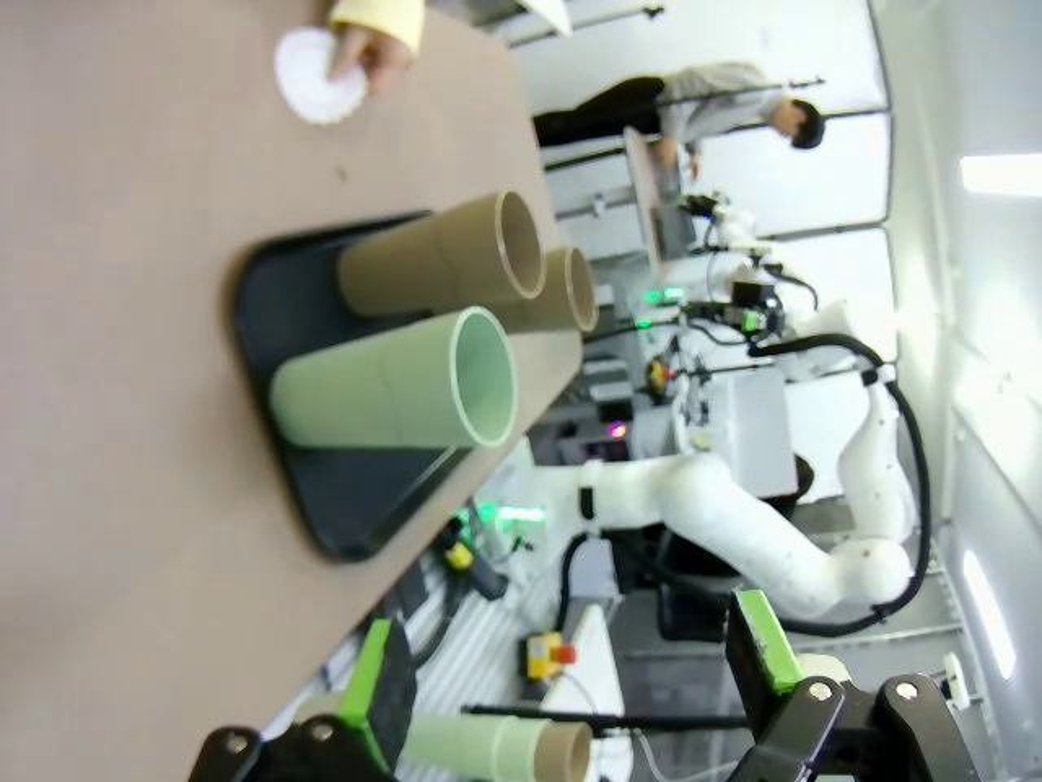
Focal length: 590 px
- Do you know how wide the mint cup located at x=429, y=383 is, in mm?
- roughly 72 millimeters
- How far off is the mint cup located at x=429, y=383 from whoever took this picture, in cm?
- roughly 33.0 centimeters
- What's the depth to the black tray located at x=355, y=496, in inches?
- roughly 18.7 inches
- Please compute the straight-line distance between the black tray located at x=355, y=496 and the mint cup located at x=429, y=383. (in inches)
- roughly 7.4 inches
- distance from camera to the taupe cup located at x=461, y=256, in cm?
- roughly 41.8 centimeters
